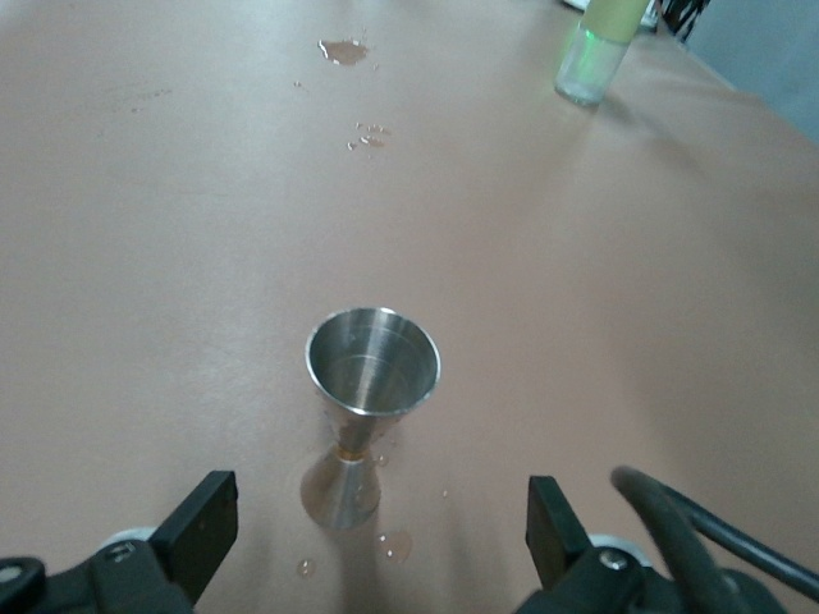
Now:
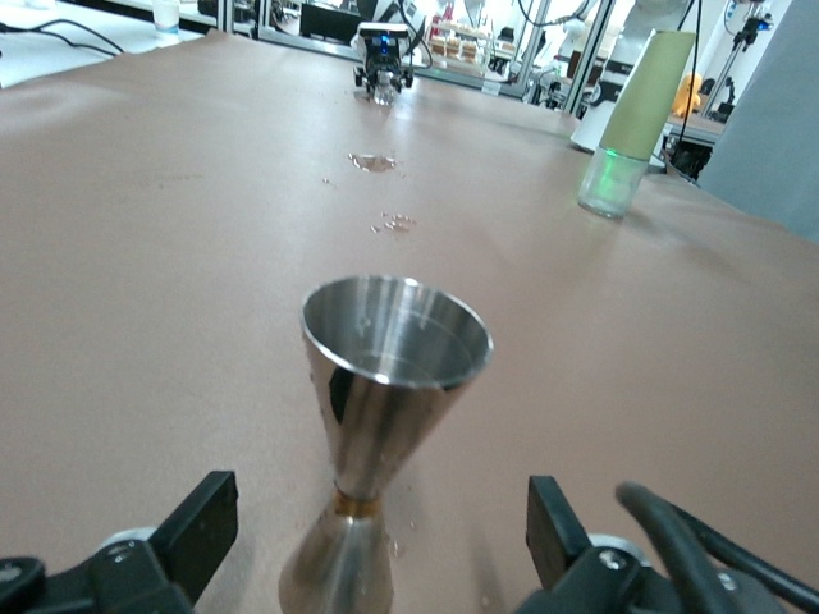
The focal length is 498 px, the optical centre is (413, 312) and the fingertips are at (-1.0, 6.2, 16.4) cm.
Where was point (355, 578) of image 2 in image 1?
[354, 491]
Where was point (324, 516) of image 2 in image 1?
[328, 456]
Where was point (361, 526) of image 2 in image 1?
[356, 464]
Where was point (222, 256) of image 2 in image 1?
[208, 195]
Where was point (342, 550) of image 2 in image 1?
[344, 477]
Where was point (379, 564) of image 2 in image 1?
[370, 482]
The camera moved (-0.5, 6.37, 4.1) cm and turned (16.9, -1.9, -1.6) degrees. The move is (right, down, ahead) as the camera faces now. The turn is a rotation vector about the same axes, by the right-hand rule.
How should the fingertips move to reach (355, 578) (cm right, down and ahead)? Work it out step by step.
In image 1: (354, 491)
Lens distortion: small
With the camera's turn undone = (354, 491) rotated by (-16.9, 1.9, 1.6) degrees = (354, 680)
Shift in y = 680 − 578 = 102 px
Pixels from centre = 680 − 312 = 368 px
Depth = (focal length × move down − pixels from centre × move ahead) / shift = (498 × 6.37 − 368 × 4.1) / 102 = (3172.26 − 1508.8) / 102 = 1663.46 / 102 = 16.3 cm
Right of the camera = (x − centre x) × depth / focal length = (355 − 413) × 16.3 / 498 = -1.9 cm
Down from the camera = (y − centre y) × depth / focal length = (578 − 312) × 16.3 / 498 = 8.7 cm
From the fingertips = (right, down, depth) − fingertips = (-1.9, 8.7, 16.3) − (-1.0, 6.2, 16.4) = (-0.9, 2.5, -0.1) cm
Between the fingers? no
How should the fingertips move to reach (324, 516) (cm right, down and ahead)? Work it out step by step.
In image 1: (328, 456)
Lens distortion: small
With the camera's turn undone = (328, 456) rotated by (-16.9, 1.9, 1.6) degrees = (327, 632)
Shift in y = 632 − 516 = 116 px
Pixels from centre = 632 − 312 = 320 px
Depth = (focal length × move down − pixels from centre × move ahead) / shift = (498 × 6.37 − 320 × 4.1) / 116 = (3172.26 − 1312) / 116 = 1860.26 / 116 = 16.0 cm
Right of the camera = (x − centre x) × depth / focal length = (324 − 413) × 16.0 / 498 = -2.9 cm
Down from the camera = (y − centre y) × depth / focal length = (516 − 312) × 16.0 / 498 = 6.6 cm
From the fingertips = (right, down, depth) − fingertips = (-2.9, 6.6, 16.0) − (-1.0, 6.2, 16.4) = (-1.9, 0.4, -0.4) cm
Between the fingers? yes
